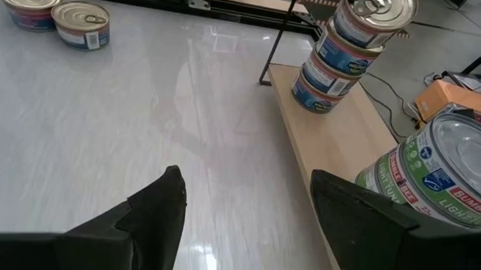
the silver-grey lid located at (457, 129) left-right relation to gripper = Right
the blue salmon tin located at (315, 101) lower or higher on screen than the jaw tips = Higher
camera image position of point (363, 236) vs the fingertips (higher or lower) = Lower
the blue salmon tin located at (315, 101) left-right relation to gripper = Right
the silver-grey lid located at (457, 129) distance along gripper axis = 9.9 cm
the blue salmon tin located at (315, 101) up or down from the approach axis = Down
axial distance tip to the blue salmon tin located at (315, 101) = 31.1 cm
